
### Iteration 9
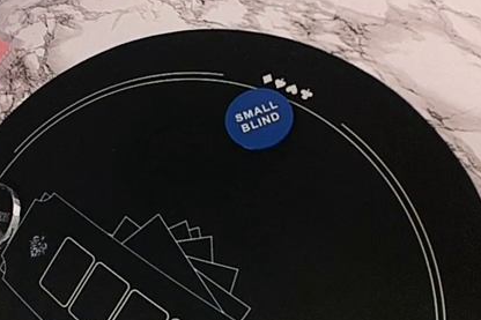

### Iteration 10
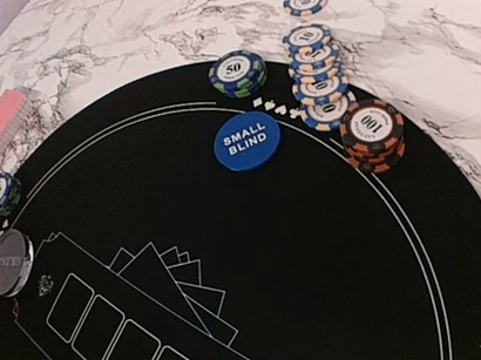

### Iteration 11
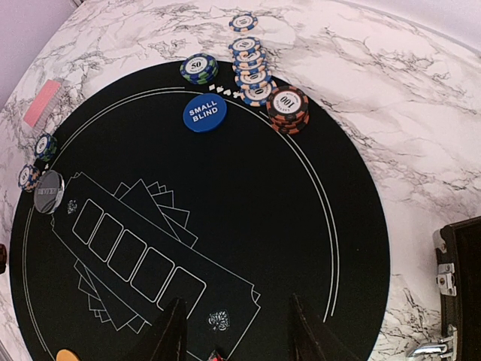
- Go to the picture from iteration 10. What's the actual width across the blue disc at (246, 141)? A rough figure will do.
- roughly 5 cm
